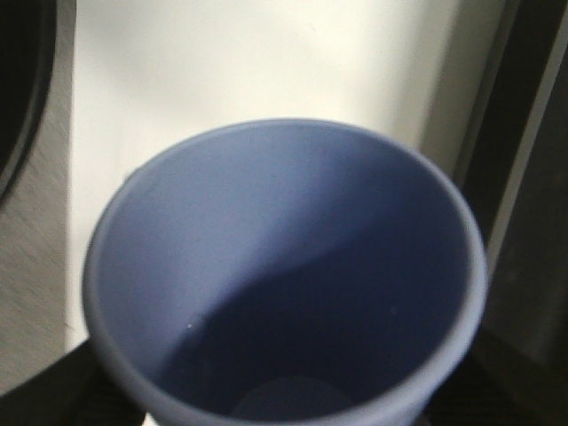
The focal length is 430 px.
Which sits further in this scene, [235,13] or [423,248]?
[235,13]

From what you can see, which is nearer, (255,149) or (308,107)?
(255,149)

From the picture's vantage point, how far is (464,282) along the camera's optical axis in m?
0.08

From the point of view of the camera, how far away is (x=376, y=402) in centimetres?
6.0

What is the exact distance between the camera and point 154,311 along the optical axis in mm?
111

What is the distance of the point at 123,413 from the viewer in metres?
0.08

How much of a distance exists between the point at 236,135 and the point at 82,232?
315 mm

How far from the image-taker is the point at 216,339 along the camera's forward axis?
14.2 cm

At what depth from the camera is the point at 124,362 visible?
7.3 centimetres

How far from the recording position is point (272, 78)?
31.4 cm

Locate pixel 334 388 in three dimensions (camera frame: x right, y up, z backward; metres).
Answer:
(0.016, -0.064, -0.151)

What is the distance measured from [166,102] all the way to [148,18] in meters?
0.06

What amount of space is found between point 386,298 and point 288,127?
61 mm

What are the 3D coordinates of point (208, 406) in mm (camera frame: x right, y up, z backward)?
(-24, -62, -134)

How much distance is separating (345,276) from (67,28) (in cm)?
31.4

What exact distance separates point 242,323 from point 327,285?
3.2cm

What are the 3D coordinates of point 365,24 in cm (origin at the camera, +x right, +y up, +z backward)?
(5.1, 11.8, -28.7)

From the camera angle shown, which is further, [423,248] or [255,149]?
[255,149]

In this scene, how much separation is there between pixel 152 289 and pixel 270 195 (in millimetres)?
51

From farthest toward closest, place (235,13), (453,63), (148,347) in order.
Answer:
(235,13) > (453,63) > (148,347)

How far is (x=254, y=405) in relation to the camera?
148mm

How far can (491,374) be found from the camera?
0.07 metres

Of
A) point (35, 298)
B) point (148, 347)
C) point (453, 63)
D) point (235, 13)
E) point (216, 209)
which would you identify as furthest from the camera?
point (35, 298)
